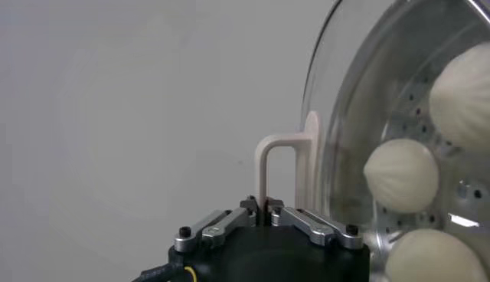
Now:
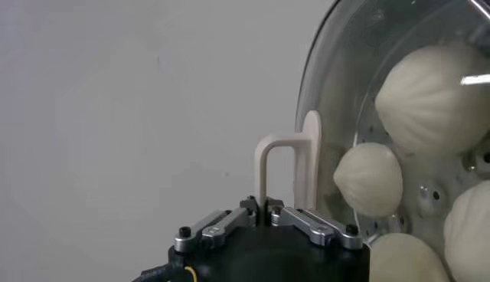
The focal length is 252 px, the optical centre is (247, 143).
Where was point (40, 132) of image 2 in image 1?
[60, 99]
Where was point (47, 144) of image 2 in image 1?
[64, 111]
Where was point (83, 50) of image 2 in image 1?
[113, 21]
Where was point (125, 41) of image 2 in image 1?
[156, 17]
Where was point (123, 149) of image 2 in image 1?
[141, 126]
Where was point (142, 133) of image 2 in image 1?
[162, 112]
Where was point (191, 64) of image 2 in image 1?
[218, 48]
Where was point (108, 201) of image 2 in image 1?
[119, 175]
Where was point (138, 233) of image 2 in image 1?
[146, 211]
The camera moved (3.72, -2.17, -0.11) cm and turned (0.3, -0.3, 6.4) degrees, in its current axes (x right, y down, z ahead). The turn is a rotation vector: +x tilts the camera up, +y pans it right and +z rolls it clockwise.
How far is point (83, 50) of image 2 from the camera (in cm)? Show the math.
Same point in image 1: (113, 21)
Lens distortion: small
Without the rotation = (113, 21) rotated by (-0.3, 0.3, -6.4) degrees = (102, 38)
Parallax in x = 102 − 83 = 19 px
Pixels from centre = 102 − 247 = -145 px
Depth = (focal length × move right − pixels from centre × move ahead) / parallax = (252 × 3.72 − (-145) × (-0.11)) / 19 = (937.44 − 15.95) / 19 = 921.49 / 19 = 48.5 cm
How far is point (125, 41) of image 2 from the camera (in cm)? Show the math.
Same point in image 1: (156, 17)
Lens distortion: small
Without the rotation = (156, 17) rotated by (-0.3, 0.3, -6.4) degrees = (144, 30)
Parallax in x = 144 − 125 = 19 px
Pixels from centre = 144 − 247 = -103 px
Depth = (focal length × move right − pixels from centre × move ahead) / parallax = (252 × 3.72 − (-103) × (-0.11)) / 19 = (937.44 − 11.33) / 19 = 926.11 / 19 = 48.7 cm
